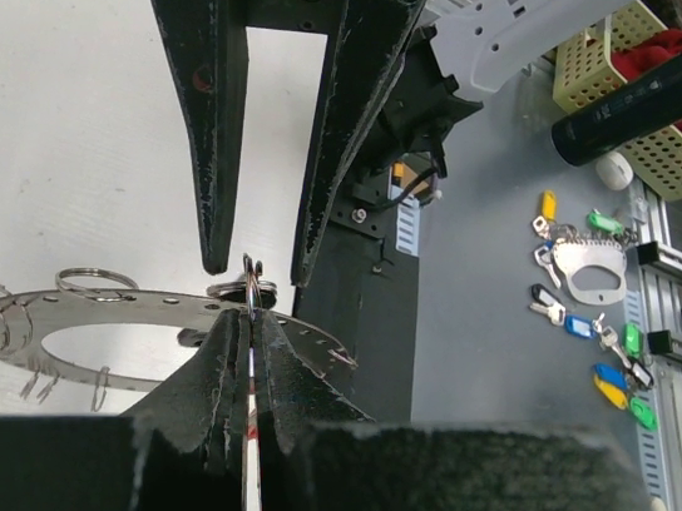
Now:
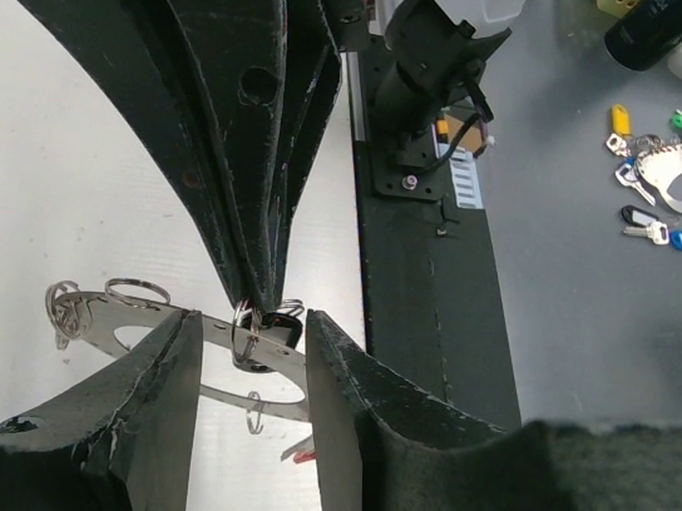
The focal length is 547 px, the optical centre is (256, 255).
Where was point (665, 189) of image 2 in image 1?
[570, 276]
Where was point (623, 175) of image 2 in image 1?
[540, 256]
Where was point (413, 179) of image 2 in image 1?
[362, 213]
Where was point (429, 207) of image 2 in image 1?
[371, 243]
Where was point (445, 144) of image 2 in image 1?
[398, 188]
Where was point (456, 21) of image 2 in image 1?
[445, 74]
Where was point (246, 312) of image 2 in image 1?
moved
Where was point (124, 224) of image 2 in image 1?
[73, 188]
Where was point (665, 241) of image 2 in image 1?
[560, 322]
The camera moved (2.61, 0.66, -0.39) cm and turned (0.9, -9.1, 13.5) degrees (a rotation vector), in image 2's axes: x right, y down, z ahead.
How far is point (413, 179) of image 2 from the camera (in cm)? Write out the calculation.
In image 1: (362, 213)
Lens distortion: small
Corrected for the turn = (362, 213) rotated by (-0.9, 9.1, -13.5) degrees = (442, 185)
Parallax in x = 442 - 413 = 29 px
Pixels from centre = 442 - 256 = 186 px
Depth = (focal length * move right - pixels from centre * move ahead) / parallax = (547 * 2.61 - 186 * (-0.39)) / 29 = (1427.67 - (-72.54)) / 29 = 1500.21 / 29 = 51.7 cm
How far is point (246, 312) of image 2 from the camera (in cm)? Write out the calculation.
In image 1: it moved, so can't triangulate
Depth ≈ 17.1 cm
